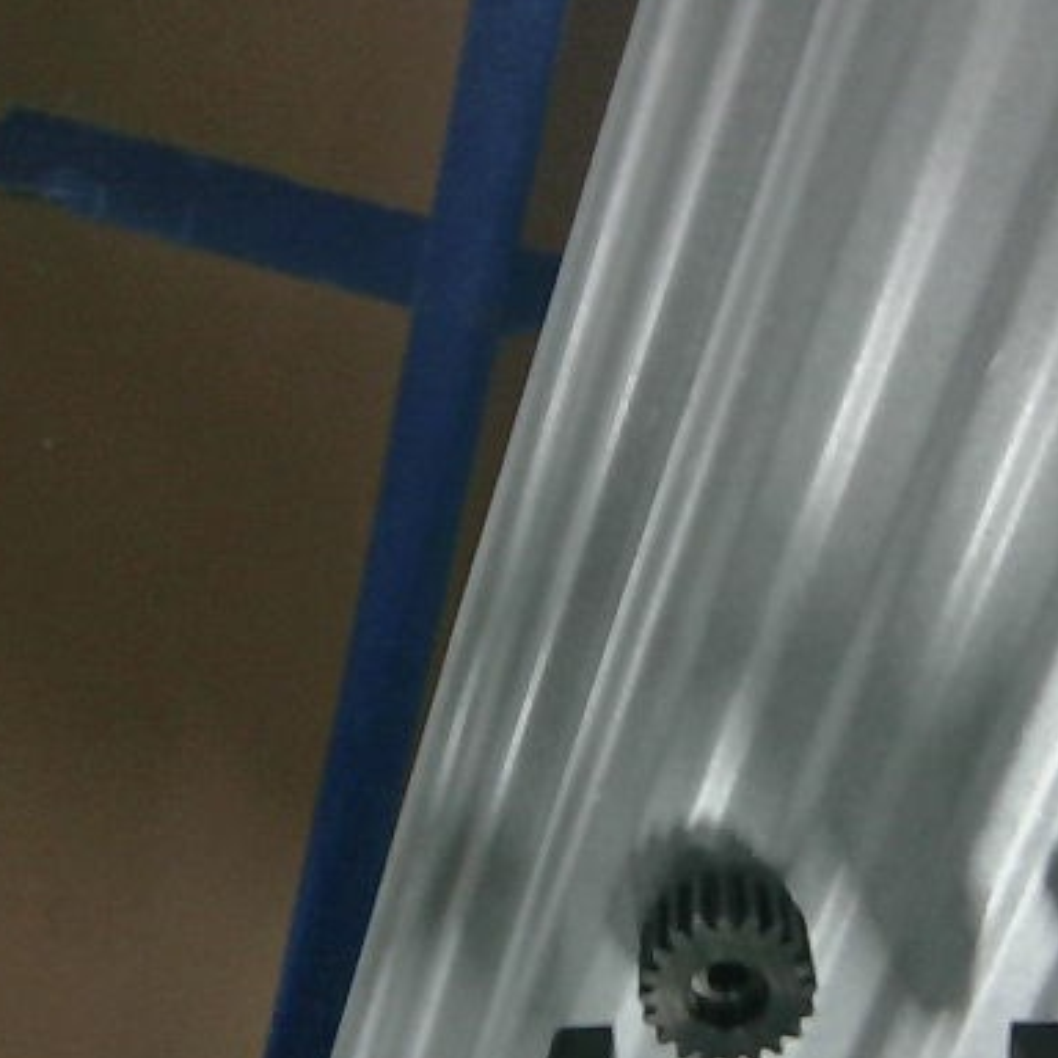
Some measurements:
| the small dark toothed bearing gear at (725, 968) est. width | 23 millimetres. |
| the small dark toothed bearing gear at (725, 968) z distance from camera | 159 millimetres. |
